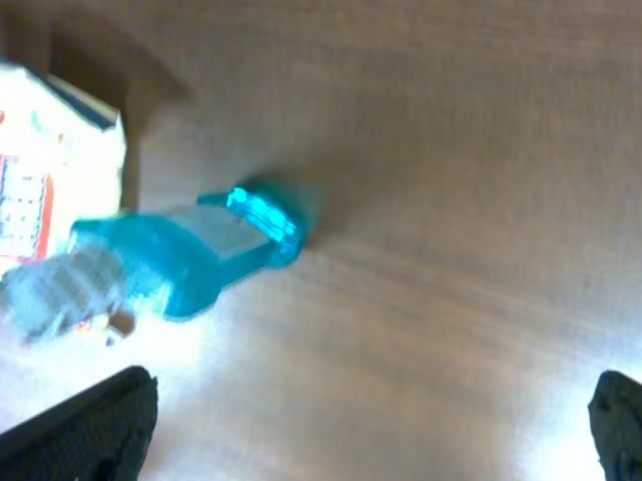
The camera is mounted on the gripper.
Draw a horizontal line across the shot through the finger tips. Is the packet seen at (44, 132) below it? Nope.
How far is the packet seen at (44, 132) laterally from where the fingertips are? Taken left-right from the claw, the packet seen at (44, 132) is located 23.8 cm left.
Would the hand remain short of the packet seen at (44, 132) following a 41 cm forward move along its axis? Nope
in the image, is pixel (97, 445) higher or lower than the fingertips In the image, pixel (97, 445) appears lower than the fingertips.
